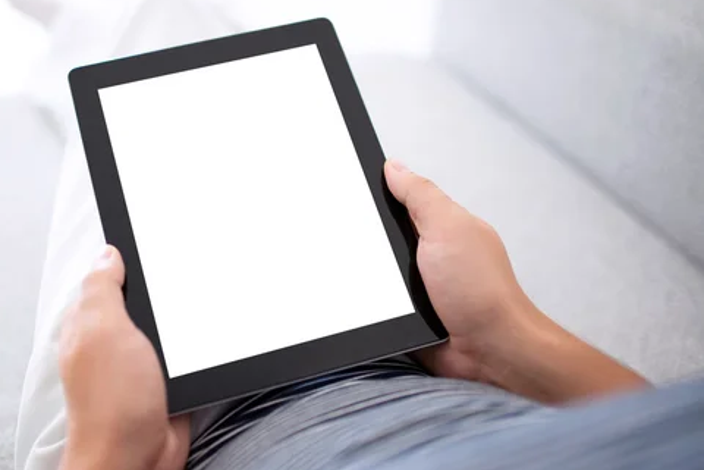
Query: Is the tablet at 251,210's width under 10 centimetres? Answer yes or no.
Result: No.
